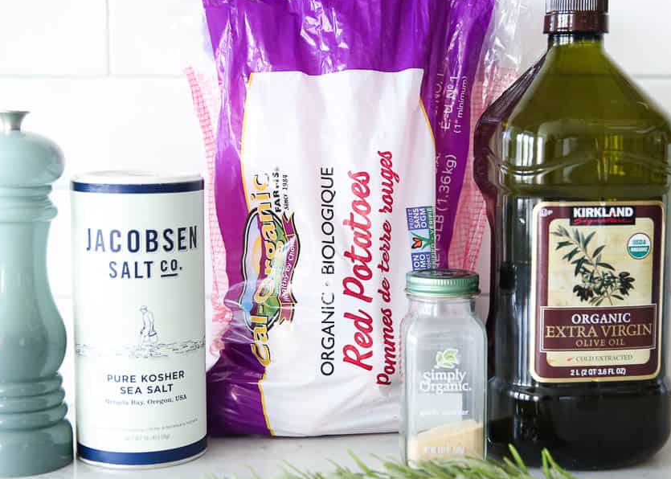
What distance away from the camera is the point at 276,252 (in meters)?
0.81

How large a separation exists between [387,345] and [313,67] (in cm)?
26

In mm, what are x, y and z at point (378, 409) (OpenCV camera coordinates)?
(38, 152, 819)

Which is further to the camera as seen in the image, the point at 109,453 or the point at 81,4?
the point at 81,4

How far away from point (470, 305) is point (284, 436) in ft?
0.75

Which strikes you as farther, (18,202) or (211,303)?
(211,303)

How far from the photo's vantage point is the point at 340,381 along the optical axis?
807mm

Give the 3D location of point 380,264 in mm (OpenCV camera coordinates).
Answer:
(40, 22, 807)

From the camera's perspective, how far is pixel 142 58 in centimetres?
89

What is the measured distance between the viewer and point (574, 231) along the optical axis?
0.70m

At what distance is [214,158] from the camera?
2.72 feet

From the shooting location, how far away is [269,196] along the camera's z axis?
0.80 m

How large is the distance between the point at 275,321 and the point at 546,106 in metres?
0.29

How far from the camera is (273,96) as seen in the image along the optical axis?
31.4 inches

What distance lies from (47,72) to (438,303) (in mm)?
461

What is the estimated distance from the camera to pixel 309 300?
2.64 feet

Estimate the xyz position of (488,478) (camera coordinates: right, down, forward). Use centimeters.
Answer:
(11, 17, 64)

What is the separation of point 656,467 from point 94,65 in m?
0.63

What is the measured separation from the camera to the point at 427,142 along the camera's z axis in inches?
32.0

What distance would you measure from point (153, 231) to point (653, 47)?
0.54 meters
